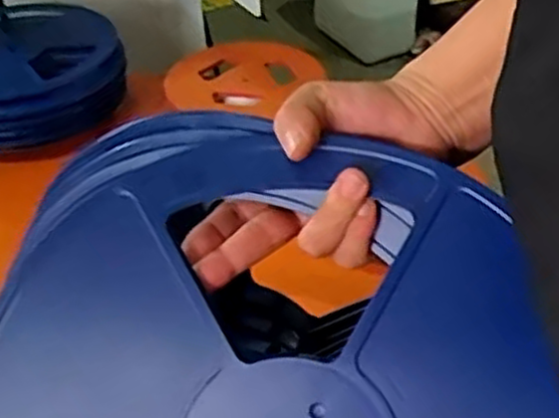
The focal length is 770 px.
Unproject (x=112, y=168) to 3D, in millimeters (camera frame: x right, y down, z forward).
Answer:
(-93, -22, 441)

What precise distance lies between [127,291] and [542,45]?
0.750 feet

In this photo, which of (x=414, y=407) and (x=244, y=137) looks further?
(x=244, y=137)

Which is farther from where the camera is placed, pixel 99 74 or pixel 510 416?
pixel 99 74

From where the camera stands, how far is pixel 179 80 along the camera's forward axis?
1.307 meters

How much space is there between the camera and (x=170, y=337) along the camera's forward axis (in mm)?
385

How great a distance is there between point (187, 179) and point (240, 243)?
42mm

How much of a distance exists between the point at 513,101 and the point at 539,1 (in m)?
0.051

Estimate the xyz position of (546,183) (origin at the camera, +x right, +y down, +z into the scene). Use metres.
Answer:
(0.099, -0.009, 0.282)

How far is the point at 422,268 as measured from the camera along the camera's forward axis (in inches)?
14.61

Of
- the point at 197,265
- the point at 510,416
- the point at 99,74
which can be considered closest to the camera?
the point at 510,416

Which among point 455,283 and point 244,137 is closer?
point 455,283

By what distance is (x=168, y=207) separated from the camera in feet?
1.304

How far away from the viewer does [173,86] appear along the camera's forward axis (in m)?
1.303

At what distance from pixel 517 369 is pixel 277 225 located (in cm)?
14.3

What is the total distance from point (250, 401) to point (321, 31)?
6.763ft

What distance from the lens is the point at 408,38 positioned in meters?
2.271

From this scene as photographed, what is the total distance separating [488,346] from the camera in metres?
0.361

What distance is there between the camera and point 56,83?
1.177 metres

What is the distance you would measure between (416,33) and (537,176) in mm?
2067

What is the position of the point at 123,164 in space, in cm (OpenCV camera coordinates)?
(-8.6, -2.4, 43.9)

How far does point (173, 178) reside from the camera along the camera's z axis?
1.333 ft

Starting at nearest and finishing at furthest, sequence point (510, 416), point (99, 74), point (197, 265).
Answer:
point (510, 416), point (197, 265), point (99, 74)
